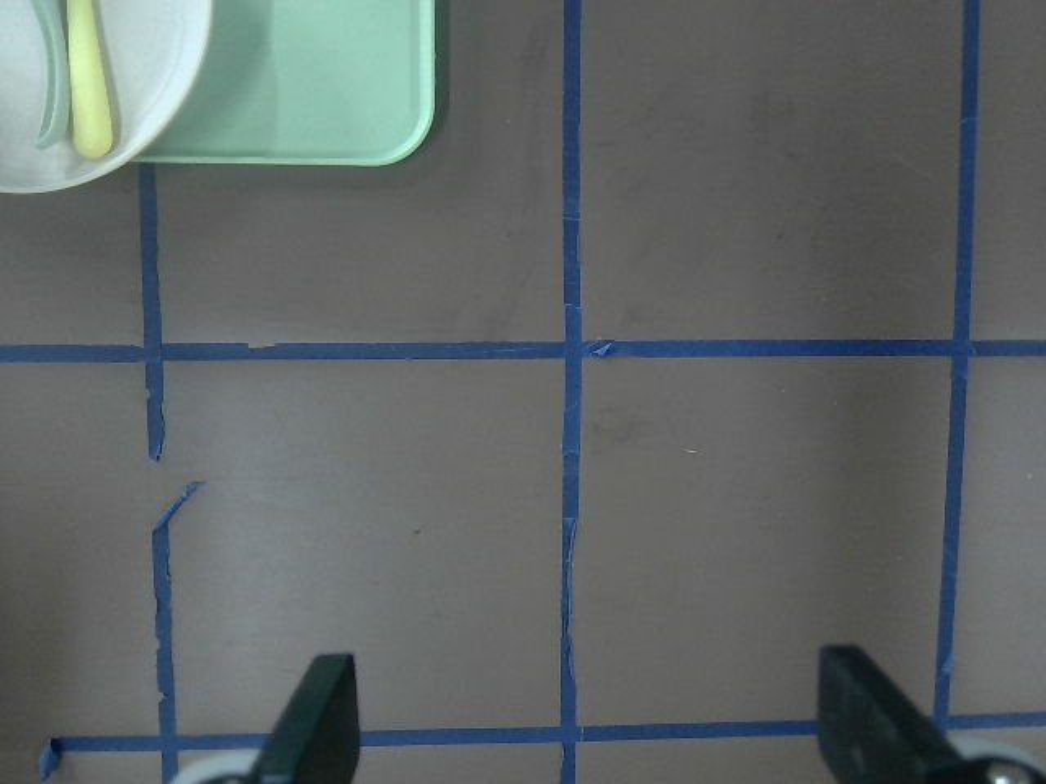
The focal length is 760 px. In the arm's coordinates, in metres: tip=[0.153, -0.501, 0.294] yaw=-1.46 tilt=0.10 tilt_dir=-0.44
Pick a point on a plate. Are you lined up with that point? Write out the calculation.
Plate: at (154, 40)
Spot straight below the gripper: (526, 481)
Error right in the image ~ -0.203 m
Error up in the image ~ 0.258 m
Image right, in the arm's axes = (cos(yaw), sin(yaw)) = (cos(-1.46), sin(-1.46)) = (0.111, -0.994)
Image up, in the arm's axes = (-sin(yaw), cos(yaw)) = (0.994, 0.111)
Move = error right * image right + error up * image up = -0.203 * (0.111, -0.994) + 0.258 * (0.994, 0.111) = (0.234, 0.230) m
Target = tip + move = (0.153, -0.501) + (0.234, 0.230) = (0.387, -0.271) m
Distance to move = sqrt(0.234**2 + 0.230**2) = 0.328 m
Lined up (within 0.02 m)? 0.328 >= 0.02, so no
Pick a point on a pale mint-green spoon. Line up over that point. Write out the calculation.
Pale mint-green spoon: at (56, 105)
Spot straight below the gripper: (526, 481)
Error right in the image ~ -0.257 m
Error up in the image ~ 0.222 m
Image right, in the arm's axes = (cos(yaw), sin(yaw)) = (cos(-1.46), sin(-1.46)) = (0.111, -0.994)
Image up, in the arm's axes = (-sin(yaw), cos(yaw)) = (0.994, 0.111)
Move = error right * image right + error up * image up = -0.257 * (0.111, -0.994) + 0.222 * (0.994, 0.111) = (0.192, 0.280) m
Target = tip + move = (0.153, -0.501) + (0.192, 0.280) = (0.345, -0.221) m
Distance to move = sqrt(0.192**2 + 0.280**2) = 0.340 m
Lined up to begin with (within 0.02 m)? 0.340 >= 0.02, so no
